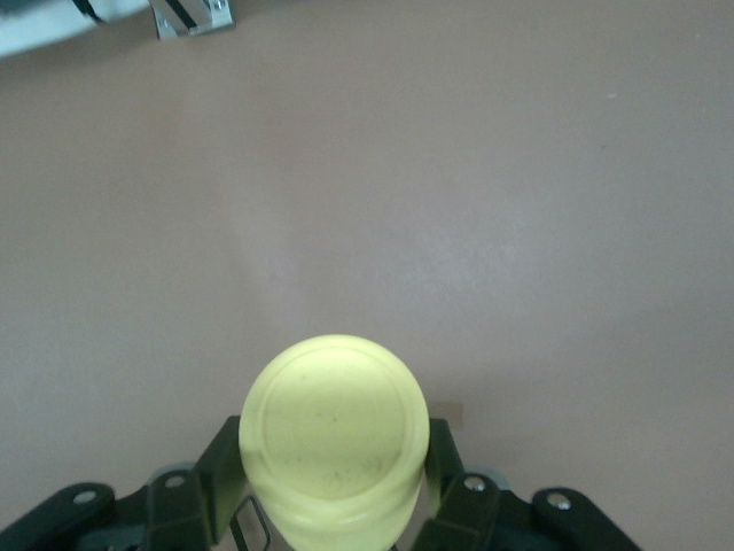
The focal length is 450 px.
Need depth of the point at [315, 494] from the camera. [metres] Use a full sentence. The point at [315, 494] appears at a camera distance of 0.117 metres.
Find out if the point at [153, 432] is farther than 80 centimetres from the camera No.
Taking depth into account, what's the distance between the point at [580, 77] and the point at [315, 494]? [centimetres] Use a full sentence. The 3D distance between the point at [580, 77] and the point at [315, 494] comes to 43.0 centimetres.
